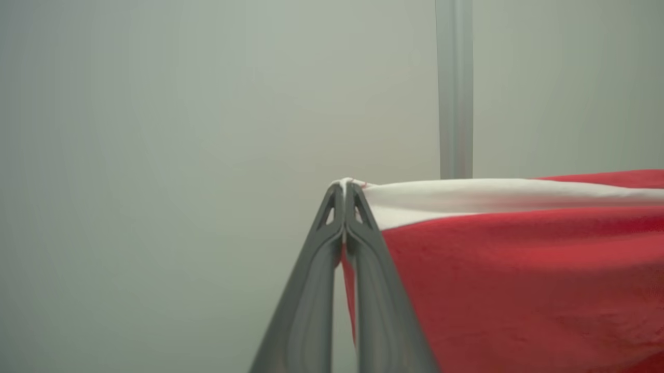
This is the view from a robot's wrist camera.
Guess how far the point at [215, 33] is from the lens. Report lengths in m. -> 0.363 m or so.
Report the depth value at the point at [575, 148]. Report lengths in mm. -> I'd estimate 510 mm.
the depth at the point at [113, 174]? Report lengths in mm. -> 380 mm.
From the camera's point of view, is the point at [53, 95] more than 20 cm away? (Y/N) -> Y
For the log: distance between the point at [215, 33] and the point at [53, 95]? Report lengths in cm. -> Just about 24.9 cm.
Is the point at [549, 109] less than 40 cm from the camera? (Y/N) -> N
